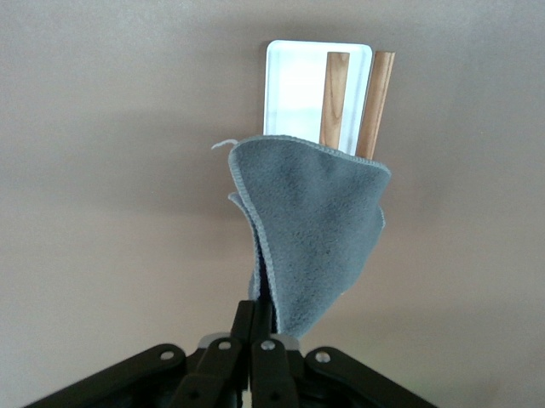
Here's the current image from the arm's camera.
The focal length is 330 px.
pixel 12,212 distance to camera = 37.6 cm
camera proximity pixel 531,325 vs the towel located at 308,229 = the towel located at 308,229
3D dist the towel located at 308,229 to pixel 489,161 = 35.4 cm
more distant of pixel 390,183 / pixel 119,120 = pixel 390,183
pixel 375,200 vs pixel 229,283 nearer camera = pixel 375,200
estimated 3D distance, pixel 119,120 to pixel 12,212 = 17.4 cm
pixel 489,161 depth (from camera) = 41.5 cm
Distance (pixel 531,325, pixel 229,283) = 55.3 cm
